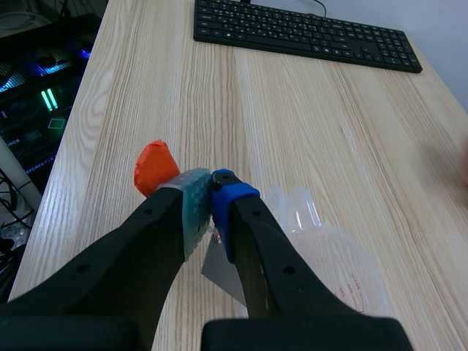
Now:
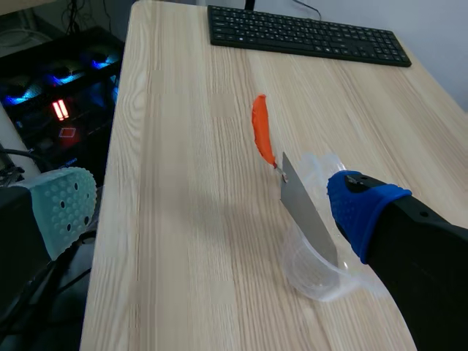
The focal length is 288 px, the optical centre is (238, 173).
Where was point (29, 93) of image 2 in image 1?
[10, 82]
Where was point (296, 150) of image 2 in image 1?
[274, 169]
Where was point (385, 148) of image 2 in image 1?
[380, 170]
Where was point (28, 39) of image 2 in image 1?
[28, 22]
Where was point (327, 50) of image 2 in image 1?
[327, 50]
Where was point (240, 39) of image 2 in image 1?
[228, 35]
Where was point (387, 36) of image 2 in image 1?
[397, 36]
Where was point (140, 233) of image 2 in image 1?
hidden
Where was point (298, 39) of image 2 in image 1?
[294, 37]
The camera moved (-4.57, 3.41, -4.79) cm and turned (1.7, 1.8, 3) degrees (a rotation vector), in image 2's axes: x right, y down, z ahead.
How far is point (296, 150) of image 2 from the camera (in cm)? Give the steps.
Match in image 1: (274, 169)
Lens distortion: small
Without the rotation = (274, 169) rotated by (-1.7, -1.8, -3) degrees = (265, 176)
Disparity in x = 265 - 296 = -31 px
Pixels from centre = 265 - 238 = 27 px
Depth = (focal length · move right - pixels from centre · move ahead) / disparity = (288 · (-4.57) - 27 · (-4.79)) / (-31) = (-1316.16 - (-129.33)) / (-31) = -1186.83 / (-31) = 38.3 cm
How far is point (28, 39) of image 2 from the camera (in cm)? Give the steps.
Match in image 1: (28, 22)
Lens distortion: too large to triangulate
Depth by eye ≈ 132.0 cm
